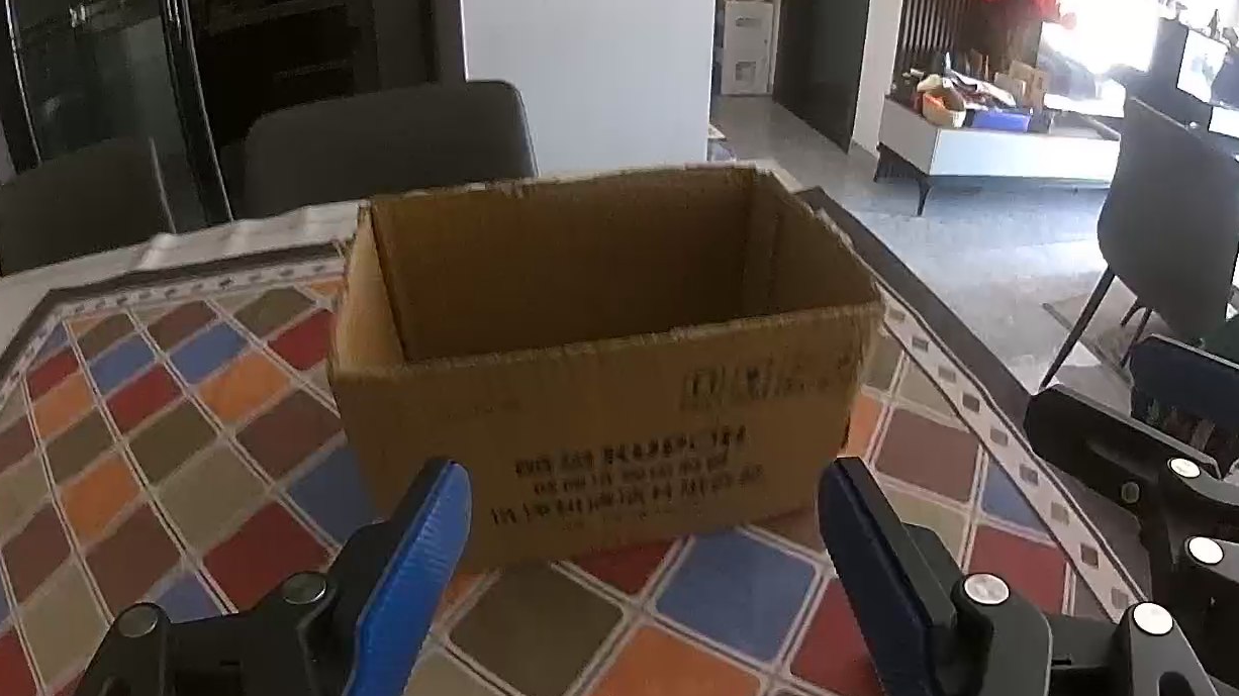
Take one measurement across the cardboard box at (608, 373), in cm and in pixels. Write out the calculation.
True size ≈ 19.9 cm
Edge pixels: (589, 178), (625, 544)
Size in pixels = √((625 - 589)² + (544 - 178)²) = 368 px
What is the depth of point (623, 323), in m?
0.402
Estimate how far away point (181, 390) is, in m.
0.400
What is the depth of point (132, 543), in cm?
27.8
